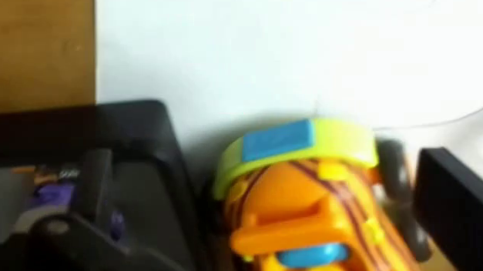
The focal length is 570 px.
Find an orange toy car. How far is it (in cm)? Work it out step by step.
Pixel: (318, 210)
Opposite edges: (229, 245), (378, 199)
Span in pixels = sqrt((378 - 229)^2 + (245 - 199)^2) = 156 px
Actual span: about 6.2 cm
Depth = focal length * actual span / span in pixels = 570 * 6.2 / 156 = 22.7 cm
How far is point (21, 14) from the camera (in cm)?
24.6
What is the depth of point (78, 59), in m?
0.26
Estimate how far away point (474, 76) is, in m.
0.23
